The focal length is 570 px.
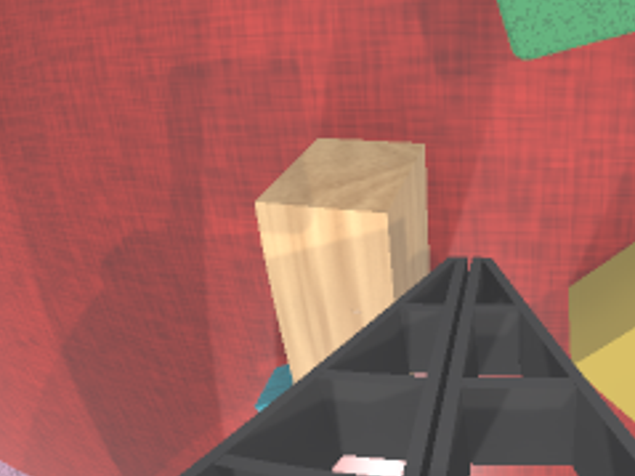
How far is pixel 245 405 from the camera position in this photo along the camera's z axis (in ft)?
0.804

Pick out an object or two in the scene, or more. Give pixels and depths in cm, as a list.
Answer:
- block (341,240): 13.0 cm

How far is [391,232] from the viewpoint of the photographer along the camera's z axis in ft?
0.417

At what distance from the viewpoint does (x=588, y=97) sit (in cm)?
13.1

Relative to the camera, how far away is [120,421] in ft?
0.977
